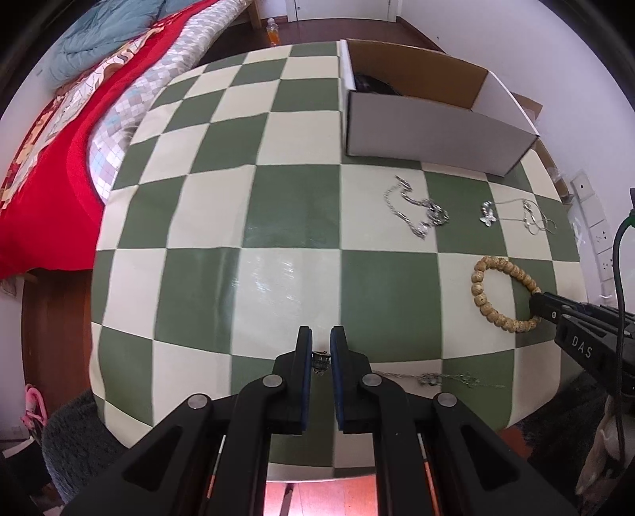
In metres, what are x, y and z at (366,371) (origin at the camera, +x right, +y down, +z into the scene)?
(0.017, 0.036, 0.079)

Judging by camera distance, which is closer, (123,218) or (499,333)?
(499,333)

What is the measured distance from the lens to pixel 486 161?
174 millimetres

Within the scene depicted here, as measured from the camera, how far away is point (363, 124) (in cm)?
15.9

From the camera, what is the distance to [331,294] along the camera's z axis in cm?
16.5

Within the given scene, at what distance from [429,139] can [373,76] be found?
11.7 centimetres

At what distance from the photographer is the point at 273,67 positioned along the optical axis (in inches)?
9.95

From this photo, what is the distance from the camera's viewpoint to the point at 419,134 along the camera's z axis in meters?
0.161

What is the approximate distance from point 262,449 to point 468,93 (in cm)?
35.4

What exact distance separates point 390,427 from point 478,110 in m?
0.328

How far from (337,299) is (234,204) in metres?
0.113

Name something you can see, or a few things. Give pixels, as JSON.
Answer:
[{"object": "thin silver chain", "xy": [428, 379]}]

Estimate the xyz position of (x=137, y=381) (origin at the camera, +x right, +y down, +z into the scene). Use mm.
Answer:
(-156, 97, 149)

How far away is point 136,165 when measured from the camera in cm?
21.5

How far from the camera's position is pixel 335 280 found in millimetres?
167

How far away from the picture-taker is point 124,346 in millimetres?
158

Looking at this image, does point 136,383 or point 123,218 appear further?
point 123,218

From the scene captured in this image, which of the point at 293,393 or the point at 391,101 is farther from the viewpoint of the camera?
the point at 391,101
